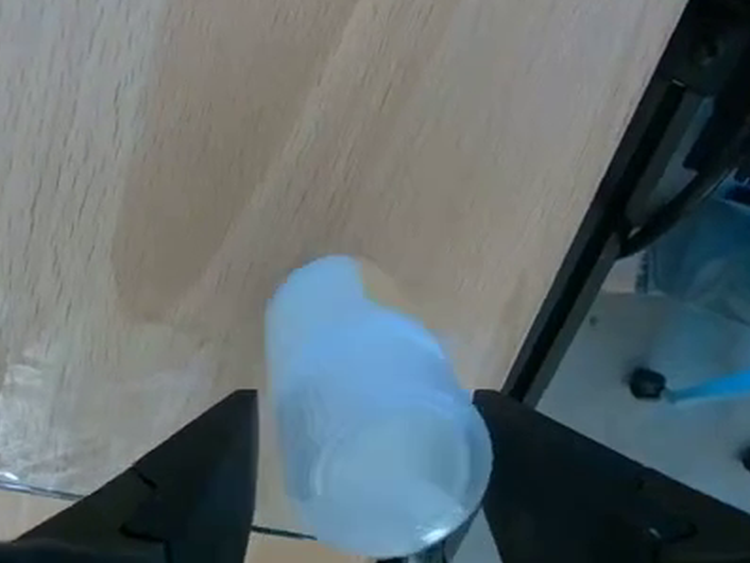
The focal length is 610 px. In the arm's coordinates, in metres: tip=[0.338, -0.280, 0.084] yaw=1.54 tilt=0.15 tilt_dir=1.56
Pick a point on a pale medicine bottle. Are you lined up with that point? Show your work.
Pale medicine bottle: at (357, 420)
Going straight down, the gripper lands at: (364, 417)
Offset right in the image ≈ -0.005 m
Offset up in the image ≈ 0.008 m
Image right, in the arm's axes = (cos(yaw), sin(yaw)) = (cos(1.54), sin(1.54)) = (0.031, 1.000)
Image up, in the arm's axes = (-sin(yaw), cos(yaw)) = (-1.000, 0.031)
Move = offset right × image right + offset up × image up = -0.005 × (0.031, 1.000) + 0.008 × (-1.000, 0.031) = (-0.008, -0.005) m
New position = tip + move = (0.338, -0.280) + (-0.008, -0.005) = (0.330, -0.285) m
Length of the move = √((-0.008)² + (-0.005)²) = 0.009 m
Lined up (within 0.02 m)? 0.009 < 0.02, so yes
